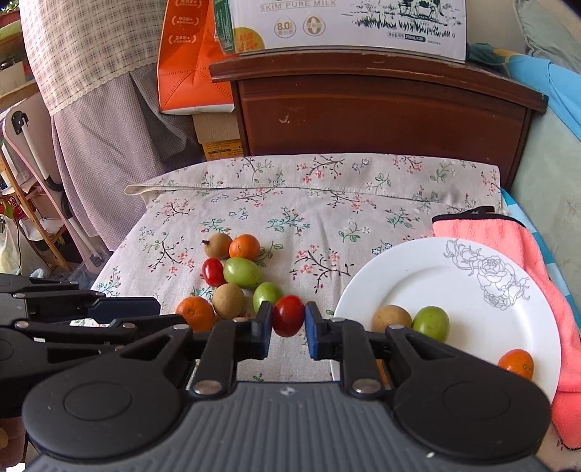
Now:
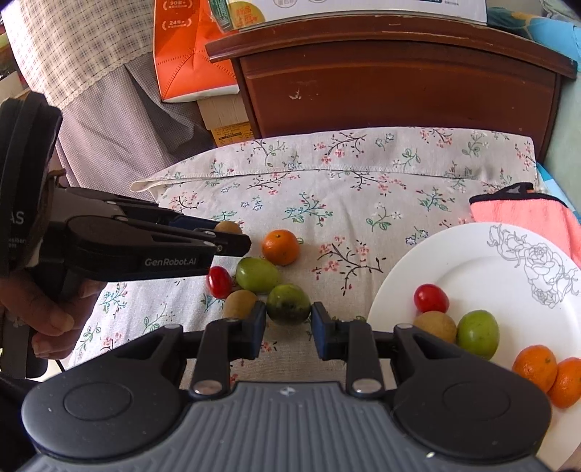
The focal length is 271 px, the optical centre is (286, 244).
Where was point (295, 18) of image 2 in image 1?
[292, 48]
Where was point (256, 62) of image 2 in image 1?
[252, 86]
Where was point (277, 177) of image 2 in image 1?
[263, 191]
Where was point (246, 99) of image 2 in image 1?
[240, 119]
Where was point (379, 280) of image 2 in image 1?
[346, 282]
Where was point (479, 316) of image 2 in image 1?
[432, 311]
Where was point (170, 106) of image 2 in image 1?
[167, 117]
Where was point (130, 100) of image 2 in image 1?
[131, 107]
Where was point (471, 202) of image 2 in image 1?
[433, 220]
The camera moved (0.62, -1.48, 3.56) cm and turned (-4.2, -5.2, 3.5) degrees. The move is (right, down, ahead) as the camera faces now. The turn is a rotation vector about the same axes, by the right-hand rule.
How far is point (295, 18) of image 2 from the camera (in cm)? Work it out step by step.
In image 1: (292, 48)
Lens distortion: too large to triangulate
Estimated depth: about 25.8 cm
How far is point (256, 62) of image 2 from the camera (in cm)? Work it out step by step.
In image 1: (252, 86)
Lens distortion: too large to triangulate
Estimated depth: about 27.7 cm
